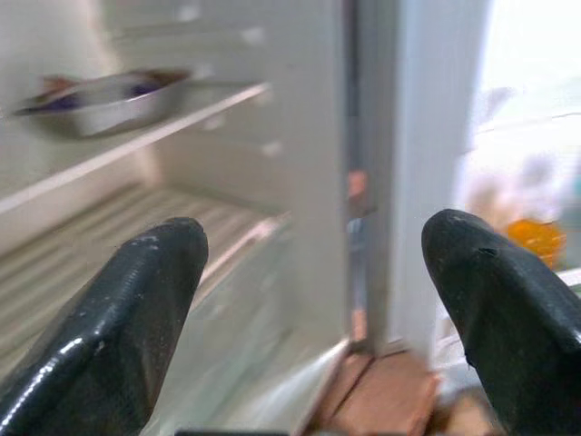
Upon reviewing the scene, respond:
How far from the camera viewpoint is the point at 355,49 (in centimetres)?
34.2

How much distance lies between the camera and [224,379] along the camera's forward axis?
44.6 cm

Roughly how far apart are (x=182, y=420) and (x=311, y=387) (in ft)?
0.626

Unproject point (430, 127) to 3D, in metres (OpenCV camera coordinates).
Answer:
(0.127, -0.084, 0.340)

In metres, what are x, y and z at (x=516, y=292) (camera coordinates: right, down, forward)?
(0.039, 0.013, 0.065)

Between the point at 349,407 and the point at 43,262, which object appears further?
the point at 349,407

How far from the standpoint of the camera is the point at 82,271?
407mm

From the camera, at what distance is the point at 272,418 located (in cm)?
48.8

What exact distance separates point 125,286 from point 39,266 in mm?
444

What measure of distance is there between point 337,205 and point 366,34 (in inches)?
7.55

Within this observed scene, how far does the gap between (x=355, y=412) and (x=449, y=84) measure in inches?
17.81

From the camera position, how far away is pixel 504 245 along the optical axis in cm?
7.5

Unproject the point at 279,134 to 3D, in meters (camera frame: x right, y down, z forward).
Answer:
(-0.017, -0.098, 0.433)

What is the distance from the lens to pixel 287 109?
16.09 inches

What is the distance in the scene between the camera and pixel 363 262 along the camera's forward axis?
1.569 ft

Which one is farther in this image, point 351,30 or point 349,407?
point 349,407

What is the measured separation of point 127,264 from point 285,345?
522mm

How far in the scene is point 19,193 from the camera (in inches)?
8.64

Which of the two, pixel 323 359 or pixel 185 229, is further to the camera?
pixel 323 359

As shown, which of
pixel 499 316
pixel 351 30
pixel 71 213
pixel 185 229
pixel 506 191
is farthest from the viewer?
pixel 71 213

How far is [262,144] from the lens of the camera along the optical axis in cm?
45.5

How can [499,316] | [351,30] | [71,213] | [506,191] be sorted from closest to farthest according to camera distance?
[499,316]
[351,30]
[506,191]
[71,213]

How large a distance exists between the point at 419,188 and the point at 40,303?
0.404m
